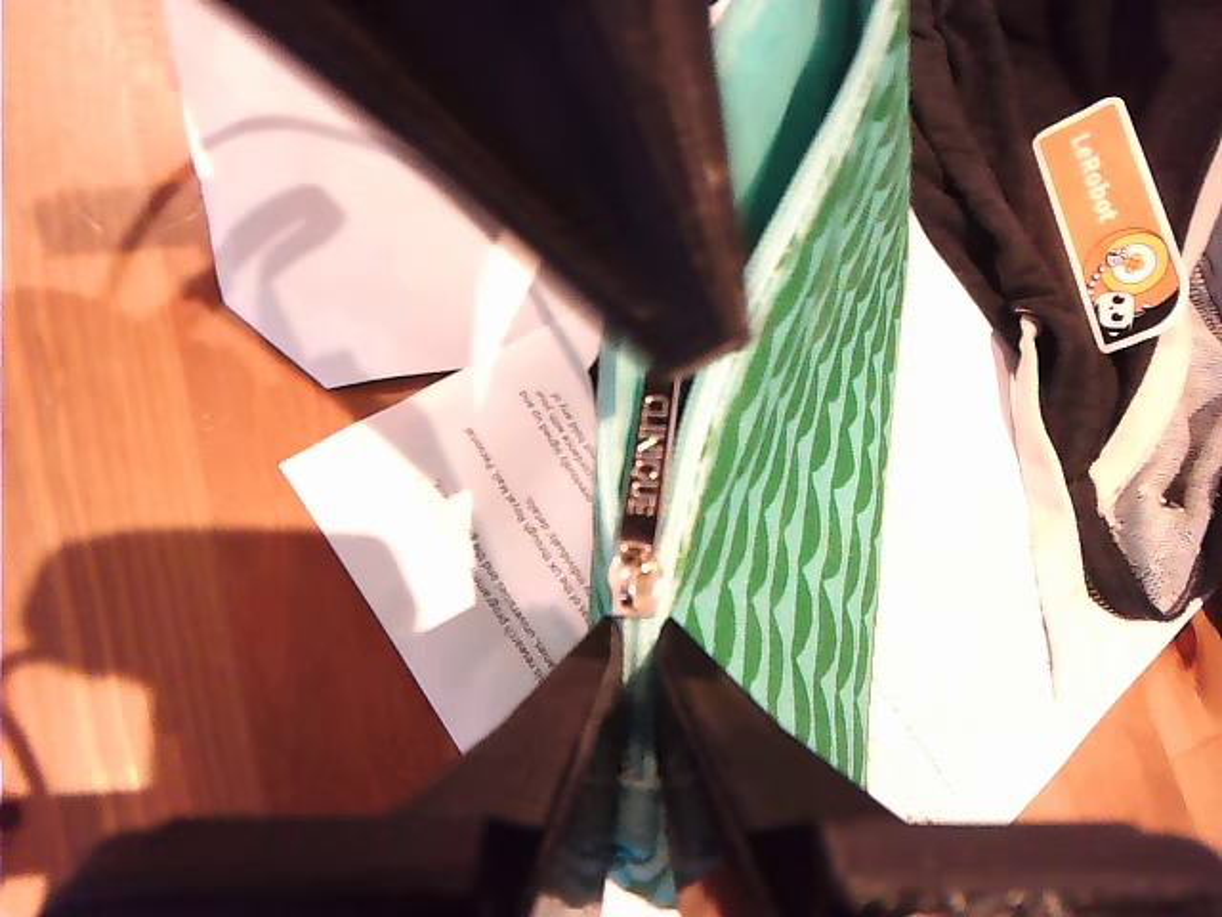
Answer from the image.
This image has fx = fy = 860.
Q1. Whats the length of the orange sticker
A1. 10.0 cm

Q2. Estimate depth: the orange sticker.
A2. 34.4 cm

